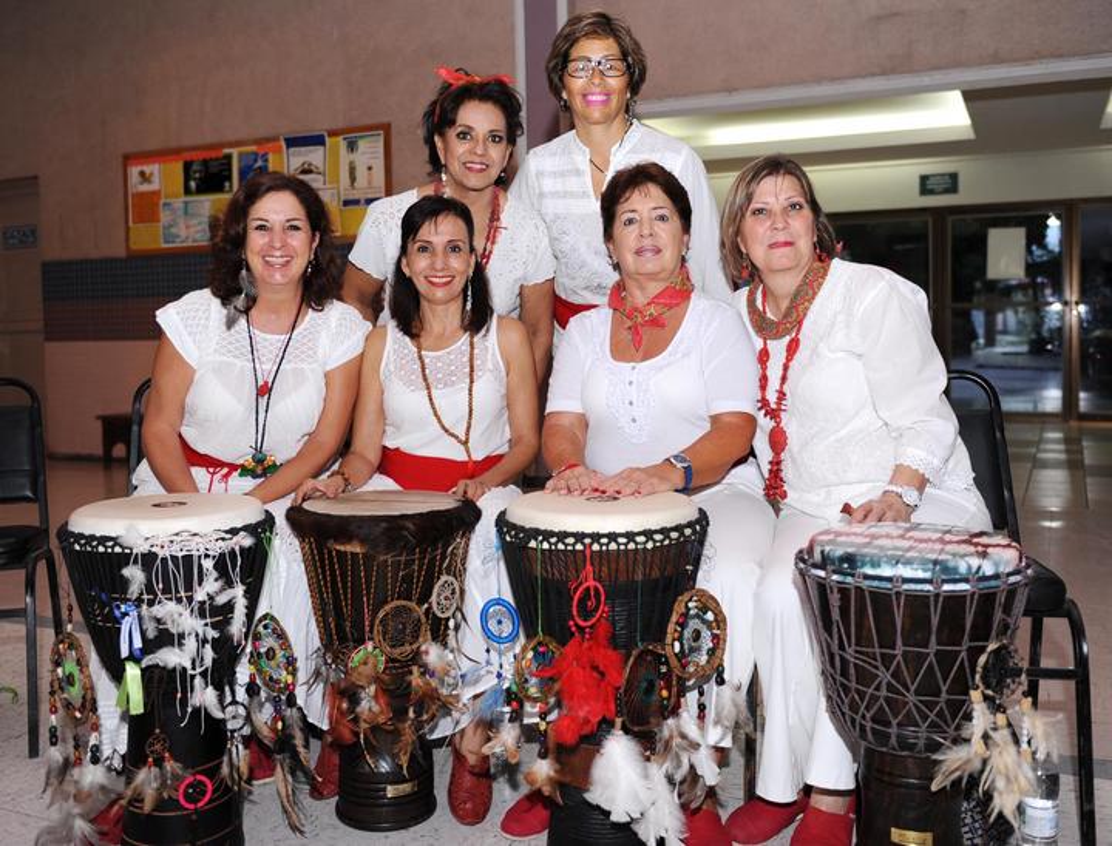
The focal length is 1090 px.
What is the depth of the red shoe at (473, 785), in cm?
254.5
